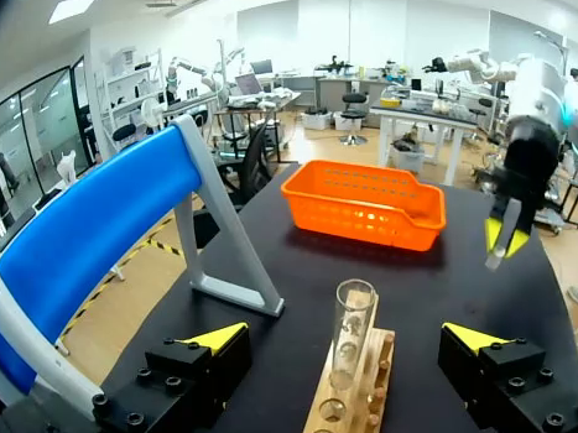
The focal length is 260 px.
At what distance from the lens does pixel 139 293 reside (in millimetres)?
1467

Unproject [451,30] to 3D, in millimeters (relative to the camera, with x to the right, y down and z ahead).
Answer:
(2646, -3483, 3169)

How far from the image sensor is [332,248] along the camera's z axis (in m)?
0.46

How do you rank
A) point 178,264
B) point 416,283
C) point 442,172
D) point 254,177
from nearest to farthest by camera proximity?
point 416,283 < point 254,177 < point 178,264 < point 442,172

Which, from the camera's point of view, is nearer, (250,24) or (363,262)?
(363,262)

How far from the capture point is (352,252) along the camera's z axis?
1.460 ft

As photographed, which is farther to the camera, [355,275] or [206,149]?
[355,275]

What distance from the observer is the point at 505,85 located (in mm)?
3053

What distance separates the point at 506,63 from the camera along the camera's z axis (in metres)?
0.98

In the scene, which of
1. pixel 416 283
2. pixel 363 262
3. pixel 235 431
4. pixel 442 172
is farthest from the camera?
pixel 442 172

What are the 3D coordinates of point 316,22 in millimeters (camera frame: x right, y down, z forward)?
(317, -3962, 4294)

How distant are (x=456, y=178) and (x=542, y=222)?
1.01 meters

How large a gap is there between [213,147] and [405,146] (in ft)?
7.15

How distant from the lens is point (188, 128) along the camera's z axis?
0.785 feet

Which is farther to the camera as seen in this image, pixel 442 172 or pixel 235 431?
pixel 442 172

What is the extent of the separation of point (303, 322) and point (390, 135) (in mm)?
2651

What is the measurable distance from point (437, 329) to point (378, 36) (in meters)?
5.25

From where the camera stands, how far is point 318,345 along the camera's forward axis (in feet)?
1.01

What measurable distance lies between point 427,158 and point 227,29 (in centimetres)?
559.3

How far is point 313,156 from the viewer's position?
2827 millimetres

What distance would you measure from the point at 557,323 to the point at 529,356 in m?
0.41

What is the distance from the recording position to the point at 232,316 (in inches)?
14.34

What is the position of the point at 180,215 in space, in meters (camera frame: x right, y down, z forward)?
(-0.140, -0.002, 0.317)
